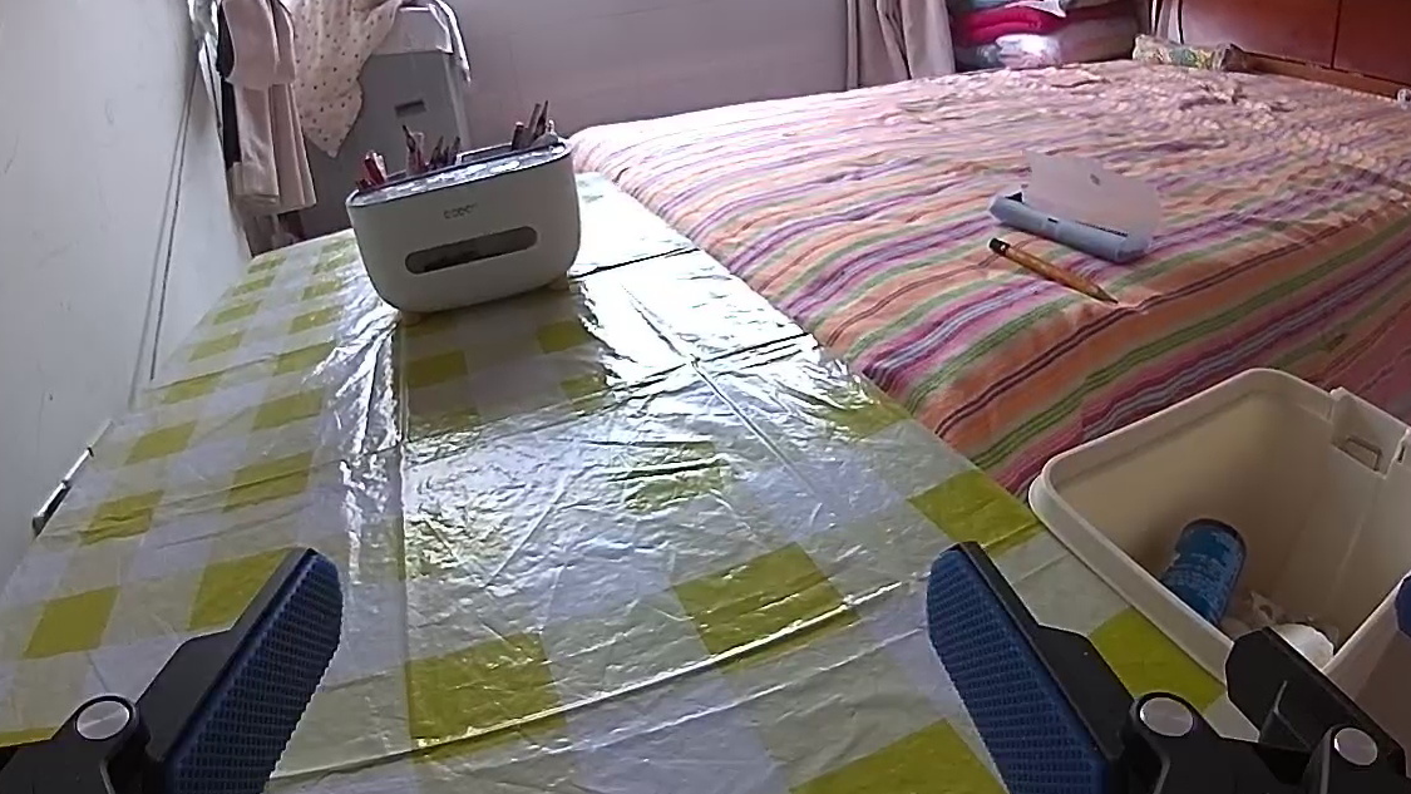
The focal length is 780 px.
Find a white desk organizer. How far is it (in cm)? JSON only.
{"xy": [468, 241], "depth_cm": 63.9}
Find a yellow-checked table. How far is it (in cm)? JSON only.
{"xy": [528, 533], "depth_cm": 35.6}
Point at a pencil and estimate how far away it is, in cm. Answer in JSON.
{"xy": [1055, 270], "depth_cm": 51.2}
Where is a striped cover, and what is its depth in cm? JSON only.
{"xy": [1213, 315], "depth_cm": 46.1}
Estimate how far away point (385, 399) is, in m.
0.53
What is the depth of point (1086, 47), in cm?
219.6
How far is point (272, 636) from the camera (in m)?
0.09
